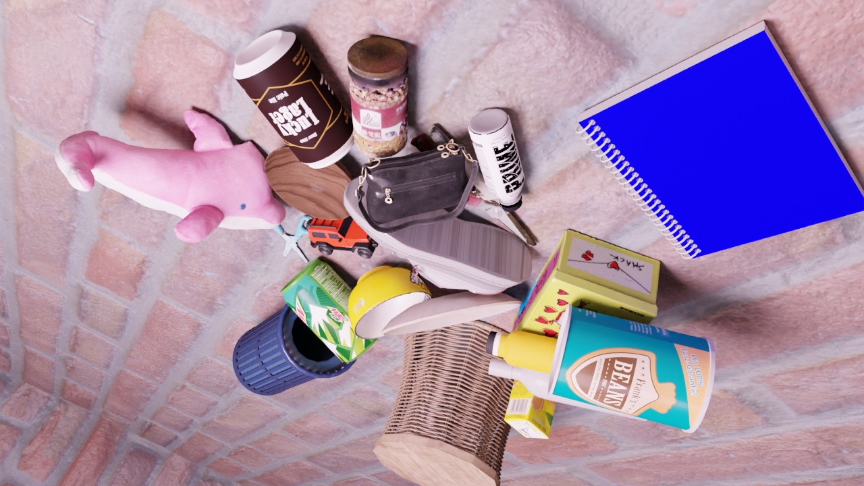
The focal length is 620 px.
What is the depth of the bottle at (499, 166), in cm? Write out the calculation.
Edges: (485, 109), (513, 211)
Physical span ≈ 10.7 cm
Apparent span = √((513 − 485)² + (211 − 109)²) = 106 px
Depth = focal length × physical span / apparent span = 620 × 10.7 / 106 = 62.6 cm
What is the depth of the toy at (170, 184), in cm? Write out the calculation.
Edges: (73, 187), (262, 152)
Physical span ≈ 22.9 cm
Apparent span = √((262 − 73)² + (187 − 152)²) = 192 px
Depth = focal length × physical span / apparent span = 620 × 22.9 / 192 = 73.9 cm
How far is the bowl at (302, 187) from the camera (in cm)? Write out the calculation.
Edges: (264, 171), (344, 194)
Physical span ≈ 9.9 cm
Apparent span = √((344 − 264)² + (194 − 171)²) = 83 px
Depth = focal length × physical span / apparent span = 620 × 9.9 / 83 = 74.0 cm
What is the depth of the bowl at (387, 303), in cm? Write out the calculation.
Edges: (353, 329), (420, 279)
Physical span ≈ 11.6 cm
Apparent span = √((420 − 353)² + (329 − 279)²) = 84 px
Depth = focal length × physical span / apparent span = 620 × 11.6 / 84 = 85.6 cm
